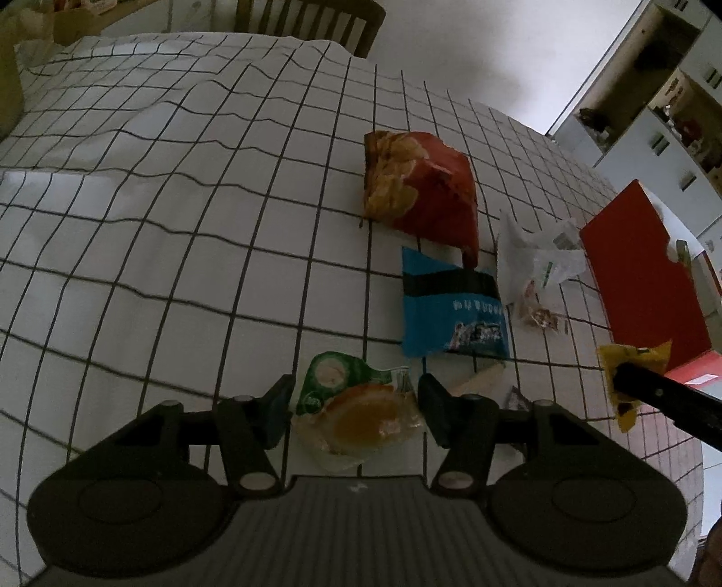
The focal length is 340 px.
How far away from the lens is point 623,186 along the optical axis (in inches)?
67.08

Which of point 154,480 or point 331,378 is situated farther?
point 331,378

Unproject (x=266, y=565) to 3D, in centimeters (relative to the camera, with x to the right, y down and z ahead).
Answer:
(-1.4, 4.0, 3.8)

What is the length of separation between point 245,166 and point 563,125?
313.2 centimetres

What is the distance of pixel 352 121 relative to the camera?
0.989 ft

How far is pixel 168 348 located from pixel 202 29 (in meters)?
1.046

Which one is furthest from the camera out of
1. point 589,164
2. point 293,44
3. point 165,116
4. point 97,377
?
point 589,164

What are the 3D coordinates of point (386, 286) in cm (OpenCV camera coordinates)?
(1.9, -1.0, 21.8)

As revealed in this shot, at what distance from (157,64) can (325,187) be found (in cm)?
29.3

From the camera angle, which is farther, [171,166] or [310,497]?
[171,166]

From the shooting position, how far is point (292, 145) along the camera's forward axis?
0.849ft

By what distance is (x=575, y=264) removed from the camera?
254 mm

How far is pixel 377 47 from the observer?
2.804 feet

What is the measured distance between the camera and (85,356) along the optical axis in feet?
0.448

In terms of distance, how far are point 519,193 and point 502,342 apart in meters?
0.220

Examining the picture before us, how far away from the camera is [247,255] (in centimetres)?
19.8

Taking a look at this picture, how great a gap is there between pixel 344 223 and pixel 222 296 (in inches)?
3.91

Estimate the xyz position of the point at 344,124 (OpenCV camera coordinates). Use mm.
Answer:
(-12, -170, 295)

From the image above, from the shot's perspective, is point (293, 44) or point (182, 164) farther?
point (293, 44)

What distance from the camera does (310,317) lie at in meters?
0.192

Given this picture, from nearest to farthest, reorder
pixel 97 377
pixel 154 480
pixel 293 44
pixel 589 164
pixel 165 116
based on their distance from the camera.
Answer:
pixel 154 480, pixel 97 377, pixel 165 116, pixel 293 44, pixel 589 164

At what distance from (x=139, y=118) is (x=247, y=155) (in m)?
0.121

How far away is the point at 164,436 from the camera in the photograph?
0.229 feet
